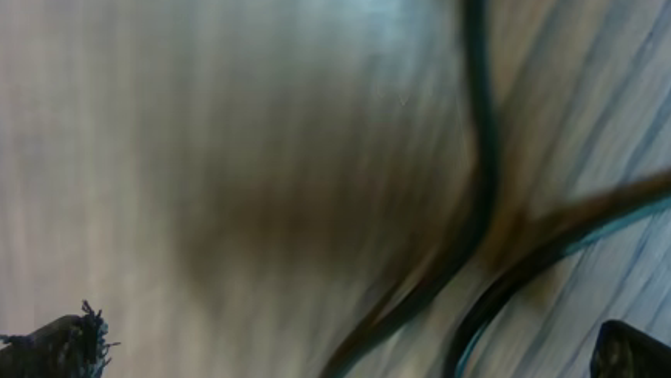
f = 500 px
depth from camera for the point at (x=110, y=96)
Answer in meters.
0.115
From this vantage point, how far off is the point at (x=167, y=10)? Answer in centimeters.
10.4
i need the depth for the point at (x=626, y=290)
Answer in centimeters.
10.5
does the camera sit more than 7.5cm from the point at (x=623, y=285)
Yes.
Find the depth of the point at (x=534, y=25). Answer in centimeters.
8.9
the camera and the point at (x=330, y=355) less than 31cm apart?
Yes.
